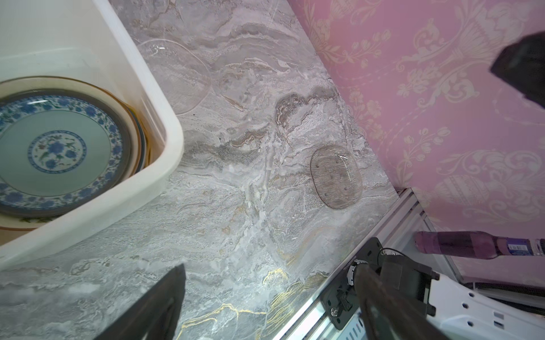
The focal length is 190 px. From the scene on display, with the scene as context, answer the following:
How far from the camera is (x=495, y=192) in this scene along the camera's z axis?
0.43m

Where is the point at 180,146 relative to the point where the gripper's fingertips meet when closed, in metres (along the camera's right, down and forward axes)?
(-0.084, -0.069, 0.086)

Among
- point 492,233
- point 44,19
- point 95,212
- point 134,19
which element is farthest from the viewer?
point 492,233

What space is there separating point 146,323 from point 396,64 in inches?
24.53

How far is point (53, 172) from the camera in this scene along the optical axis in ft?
0.77

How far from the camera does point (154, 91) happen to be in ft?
0.61

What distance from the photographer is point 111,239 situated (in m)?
0.28

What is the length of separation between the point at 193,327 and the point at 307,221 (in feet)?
0.85

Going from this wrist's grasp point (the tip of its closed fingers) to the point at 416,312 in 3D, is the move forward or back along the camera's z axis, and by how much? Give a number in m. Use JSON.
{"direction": "back", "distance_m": 0.029}

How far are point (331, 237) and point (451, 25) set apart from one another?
0.47 metres

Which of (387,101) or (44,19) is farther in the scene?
(387,101)

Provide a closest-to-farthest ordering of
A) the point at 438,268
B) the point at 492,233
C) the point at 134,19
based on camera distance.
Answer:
the point at 134,19
the point at 492,233
the point at 438,268

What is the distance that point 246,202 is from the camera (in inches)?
14.68

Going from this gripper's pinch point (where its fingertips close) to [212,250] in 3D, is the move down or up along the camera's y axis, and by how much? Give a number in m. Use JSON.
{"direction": "down", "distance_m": 0.083}

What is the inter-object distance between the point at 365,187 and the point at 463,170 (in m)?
0.22

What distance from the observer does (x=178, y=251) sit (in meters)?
0.31

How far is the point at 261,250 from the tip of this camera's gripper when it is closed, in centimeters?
28.3

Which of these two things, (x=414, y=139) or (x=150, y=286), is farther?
(x=414, y=139)

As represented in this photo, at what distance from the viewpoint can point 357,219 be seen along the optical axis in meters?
0.46

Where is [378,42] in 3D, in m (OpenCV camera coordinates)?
(0.279, -0.301, 0.494)

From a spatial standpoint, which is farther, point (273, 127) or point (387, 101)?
point (387, 101)

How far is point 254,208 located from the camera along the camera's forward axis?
14.79 inches

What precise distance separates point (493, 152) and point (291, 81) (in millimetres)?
468

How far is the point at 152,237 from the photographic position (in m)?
0.30

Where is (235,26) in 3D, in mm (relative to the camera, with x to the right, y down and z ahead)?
(-88, -328, 479)

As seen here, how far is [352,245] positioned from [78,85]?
0.55m

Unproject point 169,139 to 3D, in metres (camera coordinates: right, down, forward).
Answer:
(-0.094, -0.024, 0.179)
